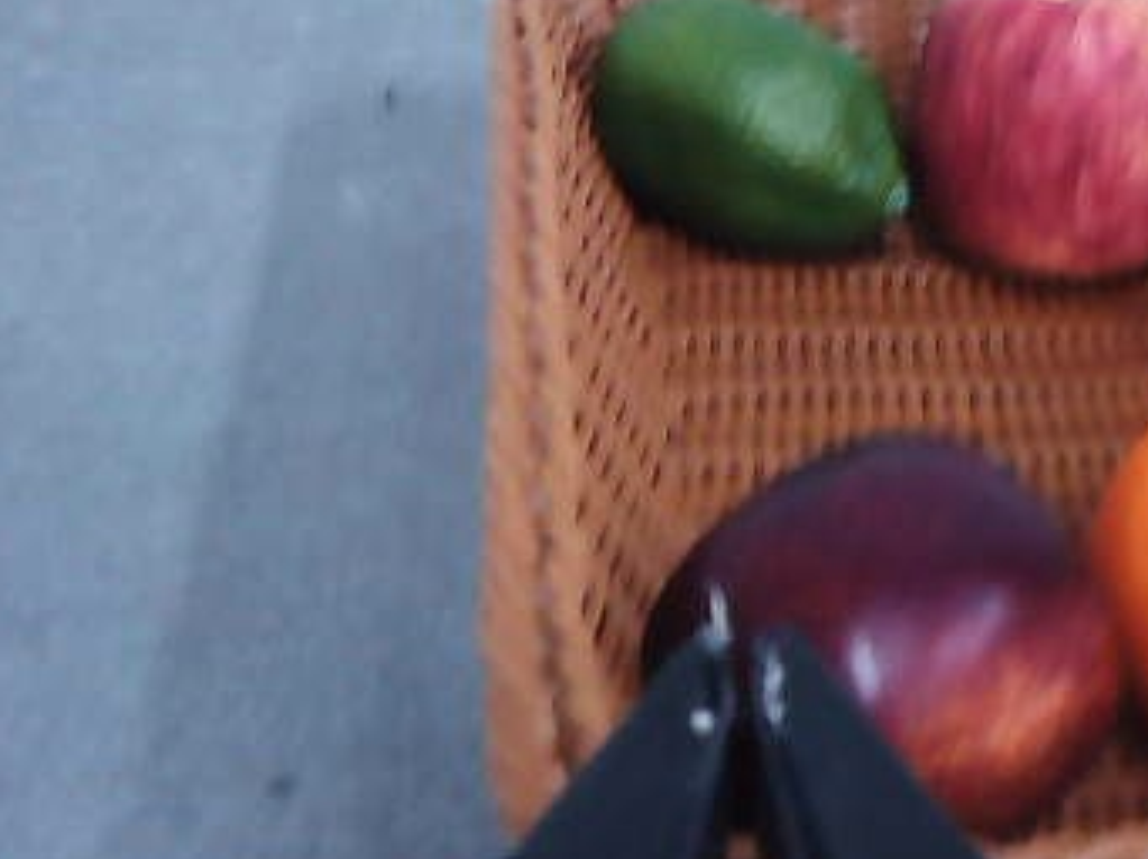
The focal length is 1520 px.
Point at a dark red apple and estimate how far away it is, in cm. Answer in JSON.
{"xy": [927, 574], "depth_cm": 20.5}
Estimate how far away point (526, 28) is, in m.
0.35
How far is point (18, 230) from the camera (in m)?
0.39
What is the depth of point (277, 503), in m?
0.31
